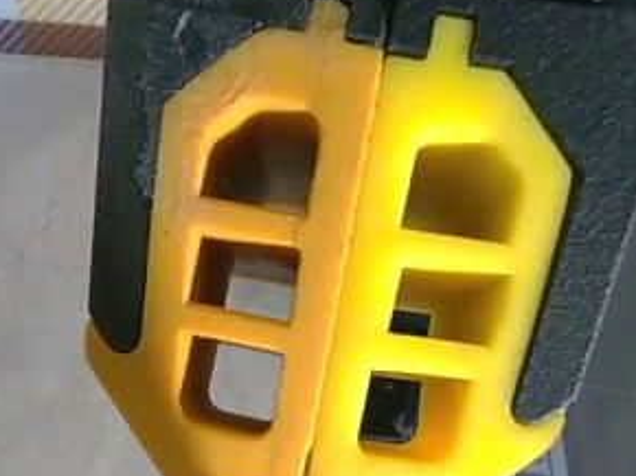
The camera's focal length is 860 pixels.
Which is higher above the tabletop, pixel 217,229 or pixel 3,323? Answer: Pixel 217,229
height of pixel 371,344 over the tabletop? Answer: 32.1 centimetres
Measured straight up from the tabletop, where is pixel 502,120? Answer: 34.0 centimetres
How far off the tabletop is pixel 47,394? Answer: 0.0 centimetres
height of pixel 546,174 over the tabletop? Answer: 33.6 centimetres
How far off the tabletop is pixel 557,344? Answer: 32.2 centimetres
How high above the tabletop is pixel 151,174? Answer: 33.2 centimetres
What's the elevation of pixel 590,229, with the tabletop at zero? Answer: 33.2 centimetres
